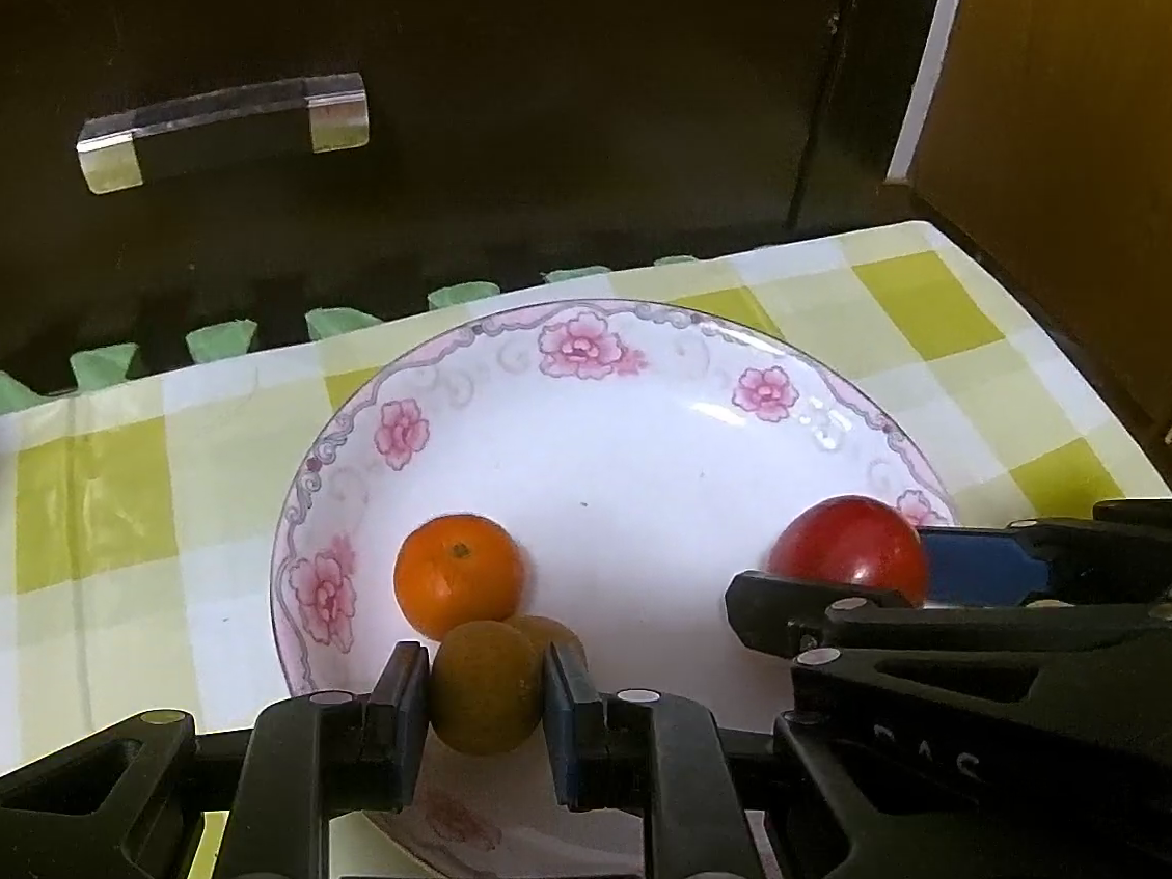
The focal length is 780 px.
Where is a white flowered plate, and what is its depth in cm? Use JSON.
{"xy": [648, 445], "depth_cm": 23.8}
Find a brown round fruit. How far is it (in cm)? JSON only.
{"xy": [486, 680], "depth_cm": 13.9}
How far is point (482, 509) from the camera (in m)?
0.22
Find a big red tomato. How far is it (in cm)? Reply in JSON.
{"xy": [849, 539], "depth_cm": 16.9}
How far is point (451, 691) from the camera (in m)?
0.14
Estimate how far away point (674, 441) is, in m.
0.24
